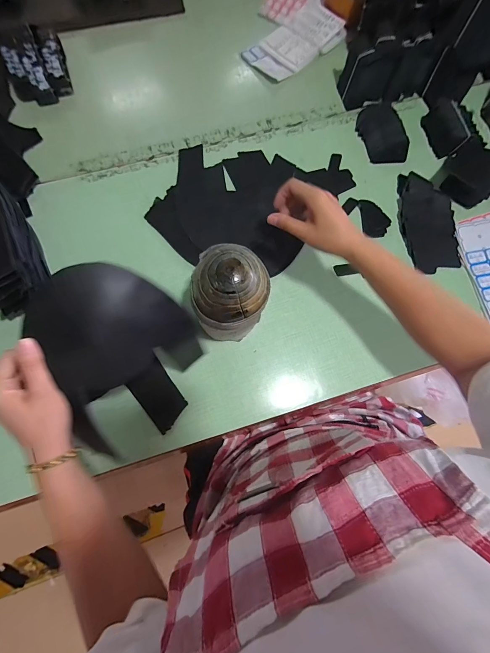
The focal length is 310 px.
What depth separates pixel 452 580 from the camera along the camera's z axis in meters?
0.170

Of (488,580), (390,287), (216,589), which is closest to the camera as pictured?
(488,580)

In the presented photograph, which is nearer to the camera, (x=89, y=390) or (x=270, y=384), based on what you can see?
(x=89, y=390)

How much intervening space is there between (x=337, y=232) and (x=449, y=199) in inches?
12.98

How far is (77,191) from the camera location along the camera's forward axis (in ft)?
1.877

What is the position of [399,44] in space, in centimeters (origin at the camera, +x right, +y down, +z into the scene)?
(27.6, -50.6, 55.5)

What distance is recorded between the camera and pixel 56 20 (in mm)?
629

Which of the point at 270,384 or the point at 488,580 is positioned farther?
the point at 270,384

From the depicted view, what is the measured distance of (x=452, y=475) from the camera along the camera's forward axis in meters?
0.208

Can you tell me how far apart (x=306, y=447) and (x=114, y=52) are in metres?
0.847

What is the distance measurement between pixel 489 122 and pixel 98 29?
836 mm

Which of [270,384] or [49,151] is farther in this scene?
[49,151]

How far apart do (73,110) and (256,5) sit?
0.473m

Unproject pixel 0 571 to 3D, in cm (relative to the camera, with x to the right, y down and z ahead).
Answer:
(-84.3, 84.5, 106.8)

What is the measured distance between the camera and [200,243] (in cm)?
54.1

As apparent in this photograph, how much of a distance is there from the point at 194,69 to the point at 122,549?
2.785ft

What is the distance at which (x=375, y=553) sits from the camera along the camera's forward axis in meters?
0.195

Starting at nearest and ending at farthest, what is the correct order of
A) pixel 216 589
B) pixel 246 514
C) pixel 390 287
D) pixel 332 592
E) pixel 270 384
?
1. pixel 332 592
2. pixel 216 589
3. pixel 246 514
4. pixel 390 287
5. pixel 270 384

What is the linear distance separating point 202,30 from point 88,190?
1.493 feet

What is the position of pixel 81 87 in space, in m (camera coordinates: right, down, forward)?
(-0.334, -0.488, 0.632)

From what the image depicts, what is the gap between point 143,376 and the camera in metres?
0.490

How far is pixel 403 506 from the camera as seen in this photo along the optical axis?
0.210m

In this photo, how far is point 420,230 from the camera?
1.812 ft
